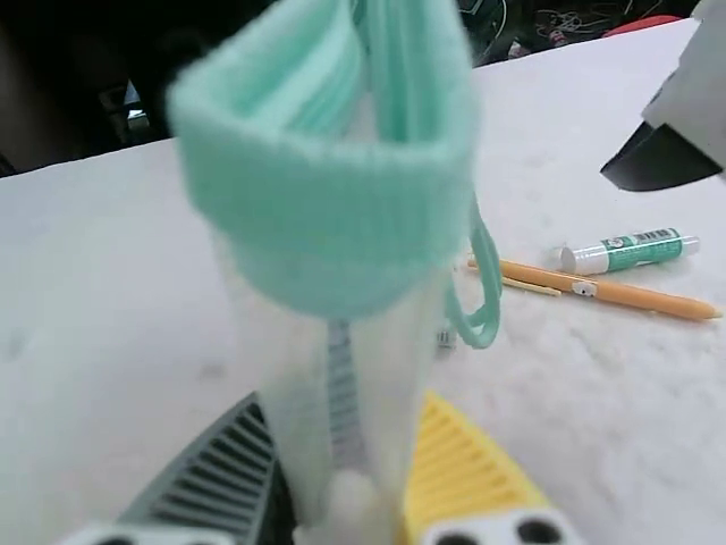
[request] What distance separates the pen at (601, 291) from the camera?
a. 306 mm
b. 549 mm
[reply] a
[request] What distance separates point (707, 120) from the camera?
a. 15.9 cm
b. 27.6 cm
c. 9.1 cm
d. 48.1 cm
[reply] a
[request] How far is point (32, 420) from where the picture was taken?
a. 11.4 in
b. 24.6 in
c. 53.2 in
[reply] a
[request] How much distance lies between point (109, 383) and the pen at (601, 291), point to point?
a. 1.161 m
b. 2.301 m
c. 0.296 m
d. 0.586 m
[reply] c
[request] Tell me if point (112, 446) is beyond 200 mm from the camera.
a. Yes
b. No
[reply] a
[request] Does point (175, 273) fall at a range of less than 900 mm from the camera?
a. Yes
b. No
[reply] a
